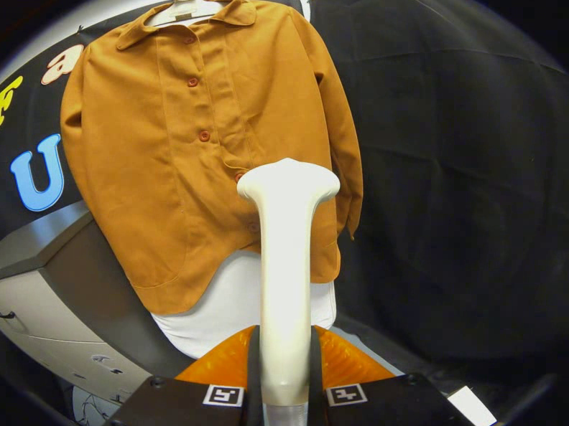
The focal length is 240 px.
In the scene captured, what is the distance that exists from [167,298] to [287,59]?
0.48m

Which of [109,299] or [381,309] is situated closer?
[109,299]

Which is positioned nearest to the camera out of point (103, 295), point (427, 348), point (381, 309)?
point (103, 295)

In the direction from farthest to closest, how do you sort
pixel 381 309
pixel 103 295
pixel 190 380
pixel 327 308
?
pixel 381 309, pixel 327 308, pixel 103 295, pixel 190 380

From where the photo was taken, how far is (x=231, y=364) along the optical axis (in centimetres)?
8.5

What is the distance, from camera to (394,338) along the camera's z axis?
29.39 inches

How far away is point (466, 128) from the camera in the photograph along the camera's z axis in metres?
0.39

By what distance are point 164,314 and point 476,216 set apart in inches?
27.96

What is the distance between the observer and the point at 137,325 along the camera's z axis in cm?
31.6

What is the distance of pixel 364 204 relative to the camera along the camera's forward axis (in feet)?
2.58

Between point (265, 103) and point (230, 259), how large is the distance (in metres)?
0.28

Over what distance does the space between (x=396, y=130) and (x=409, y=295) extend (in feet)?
1.97

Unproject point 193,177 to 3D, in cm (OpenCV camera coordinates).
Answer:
(-12.5, -5.8, 30.4)

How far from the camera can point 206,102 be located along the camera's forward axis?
0.29 metres

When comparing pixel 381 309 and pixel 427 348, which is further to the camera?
pixel 381 309

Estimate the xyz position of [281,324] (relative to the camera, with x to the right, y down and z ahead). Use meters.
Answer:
(-0.001, 0.068, 0.112)

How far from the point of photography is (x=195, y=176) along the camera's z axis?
305 millimetres

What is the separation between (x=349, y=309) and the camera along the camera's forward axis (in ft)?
3.14

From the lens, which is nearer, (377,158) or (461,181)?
(461,181)

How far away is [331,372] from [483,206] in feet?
1.86

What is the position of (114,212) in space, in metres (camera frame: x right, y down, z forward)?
(-0.243, -0.006, 0.274)

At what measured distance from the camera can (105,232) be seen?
28.0 cm

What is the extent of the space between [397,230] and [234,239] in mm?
541
